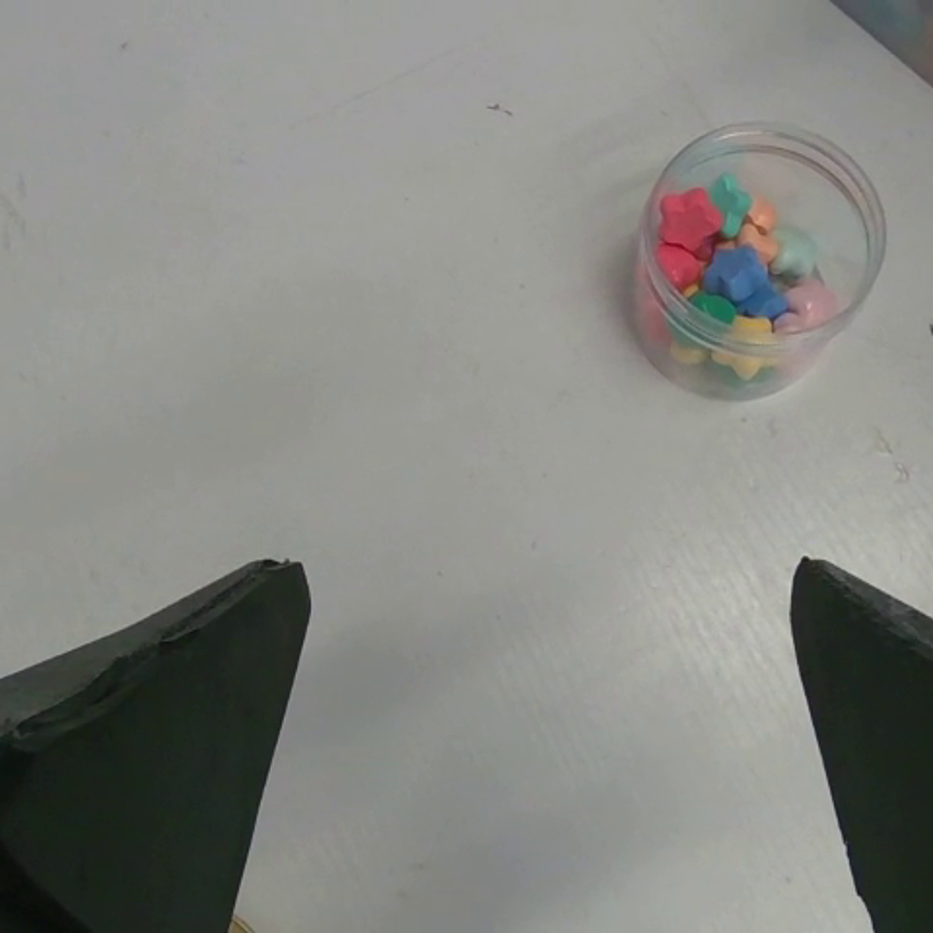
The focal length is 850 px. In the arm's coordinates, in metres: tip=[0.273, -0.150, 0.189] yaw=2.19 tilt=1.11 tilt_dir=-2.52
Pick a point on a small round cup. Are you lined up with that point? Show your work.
Small round cup: pixel (790, 166)
Where the gripper would land if lowered vertically: (553, 629)
Gap right in the picture ~ 0.085 m
Gap up in the picture ~ 0.161 m
Picture right, in the arm's axes = (cos(yaw), sin(yaw)) = (cos(2.19), sin(2.19)) = (-0.580, 0.814)
Picture up, in the arm's axes = (-sin(yaw), cos(yaw)) = (-0.814, -0.580)
Move = gap right * picture right + gap up * picture up = 0.085 * (-0.580, 0.814) + 0.161 * (-0.814, -0.580) = (-0.180, -0.024) m
Goal = tip + move = (0.273, -0.150) + (-0.180, -0.024) = (0.093, -0.174) m
Distance to move = sqrt((-0.180)**2 + (-0.024)**2) = 0.182 m
Lined up (within 0.02 m)? 0.182 >= 0.02, so no
